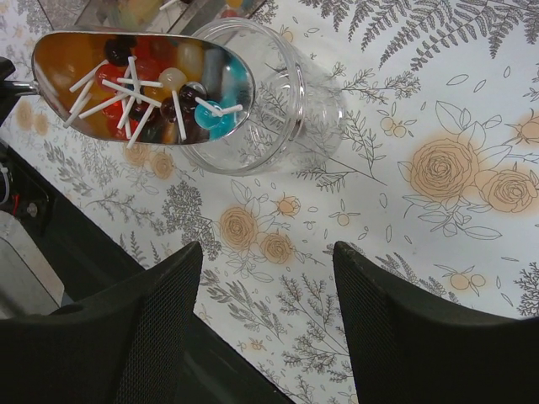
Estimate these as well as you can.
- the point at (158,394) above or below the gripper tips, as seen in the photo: Below.
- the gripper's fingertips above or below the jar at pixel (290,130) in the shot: Below.
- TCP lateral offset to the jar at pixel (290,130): 0.012 m to the right.
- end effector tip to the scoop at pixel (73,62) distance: 0.138 m.
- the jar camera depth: 0.169 m.
